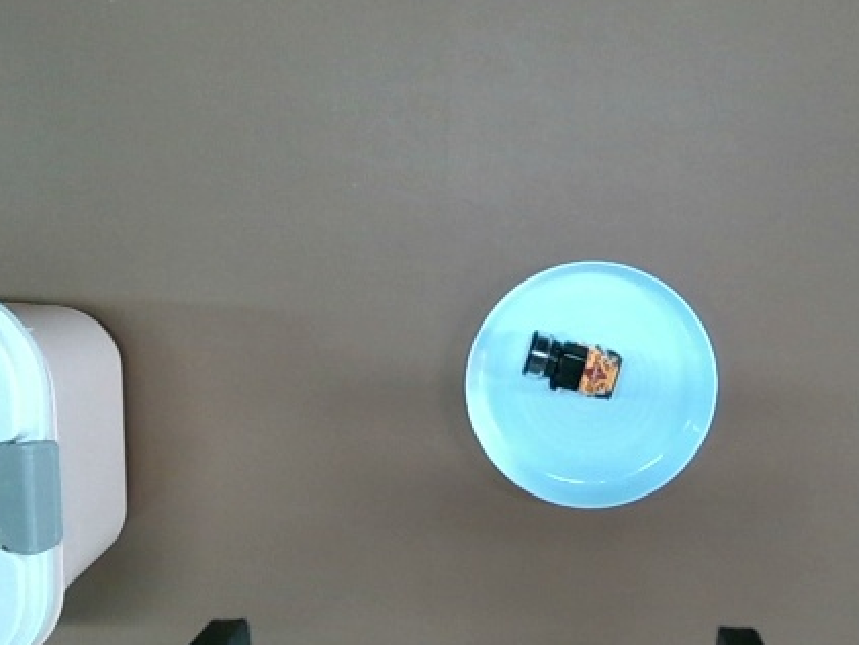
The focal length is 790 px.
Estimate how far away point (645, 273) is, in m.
0.575
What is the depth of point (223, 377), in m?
0.599
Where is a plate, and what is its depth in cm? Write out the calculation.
Location: (581, 451)
Edges: (465, 384), (716, 384)
Size in the image = 716 - 465 = 251 px
Actual size ≈ 18.5 cm
Distance = focal length × actual size / size in the image = 790 × 18.5 / 251 = 58.2 cm
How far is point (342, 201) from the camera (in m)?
0.579
